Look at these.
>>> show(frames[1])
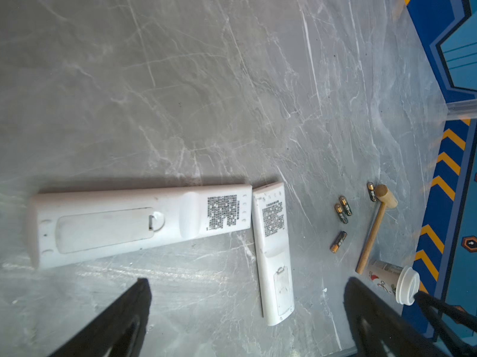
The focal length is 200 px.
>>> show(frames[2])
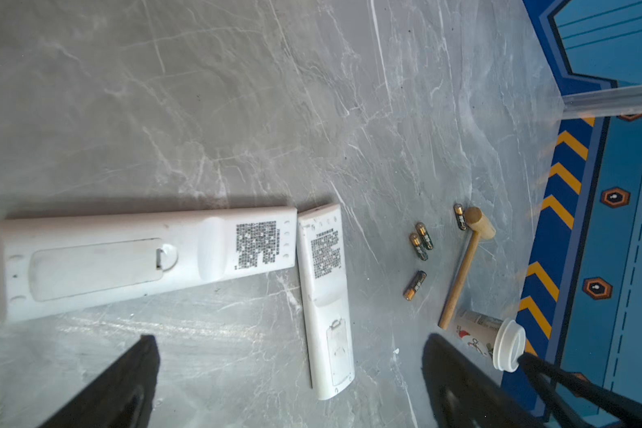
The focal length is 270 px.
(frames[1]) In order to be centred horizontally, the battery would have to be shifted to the left.
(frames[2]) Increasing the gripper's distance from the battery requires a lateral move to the left.
